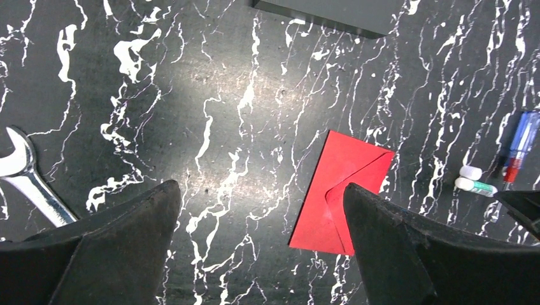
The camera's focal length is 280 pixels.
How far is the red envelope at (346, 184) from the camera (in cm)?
39.0
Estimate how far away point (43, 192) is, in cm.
26.9
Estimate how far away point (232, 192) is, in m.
0.33
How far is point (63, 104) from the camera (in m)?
0.26
